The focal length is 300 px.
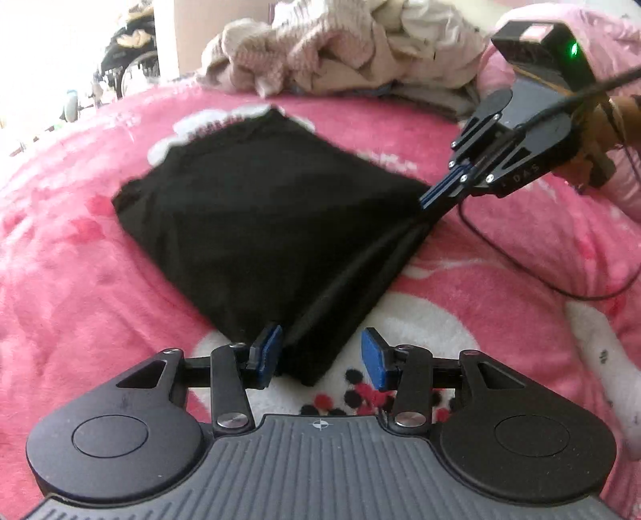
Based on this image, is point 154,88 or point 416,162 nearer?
point 416,162

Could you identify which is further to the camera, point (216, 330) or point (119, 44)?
point (119, 44)

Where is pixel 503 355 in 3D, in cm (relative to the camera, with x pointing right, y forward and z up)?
(10.8, 15.1, -5.6)

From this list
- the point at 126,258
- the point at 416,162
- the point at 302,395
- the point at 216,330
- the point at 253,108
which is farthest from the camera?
the point at 253,108

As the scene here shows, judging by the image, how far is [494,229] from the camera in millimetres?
227

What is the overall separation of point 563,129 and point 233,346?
0.700ft

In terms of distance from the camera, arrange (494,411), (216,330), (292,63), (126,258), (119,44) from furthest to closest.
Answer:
(119,44) → (292,63) → (126,258) → (216,330) → (494,411)

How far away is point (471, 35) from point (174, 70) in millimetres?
1708

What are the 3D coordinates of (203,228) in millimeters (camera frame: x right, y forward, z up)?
(-87, 204, 24)

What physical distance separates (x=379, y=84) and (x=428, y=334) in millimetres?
495

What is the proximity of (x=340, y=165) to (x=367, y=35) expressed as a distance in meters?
0.361

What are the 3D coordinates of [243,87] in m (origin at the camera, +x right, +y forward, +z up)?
(-0.166, 0.531, 0.361)

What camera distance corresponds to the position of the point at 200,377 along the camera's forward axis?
8.8 cm

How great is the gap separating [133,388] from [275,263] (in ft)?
0.423

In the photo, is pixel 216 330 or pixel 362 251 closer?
pixel 216 330

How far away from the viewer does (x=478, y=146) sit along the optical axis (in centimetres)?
20.8

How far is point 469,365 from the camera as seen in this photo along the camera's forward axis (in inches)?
3.18

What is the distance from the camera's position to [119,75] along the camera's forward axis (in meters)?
1.393

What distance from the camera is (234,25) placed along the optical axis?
0.464 metres

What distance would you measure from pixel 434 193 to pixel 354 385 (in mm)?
159

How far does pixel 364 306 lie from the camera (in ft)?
0.559

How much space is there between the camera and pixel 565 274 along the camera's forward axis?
8.02 inches

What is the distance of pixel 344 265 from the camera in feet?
0.625
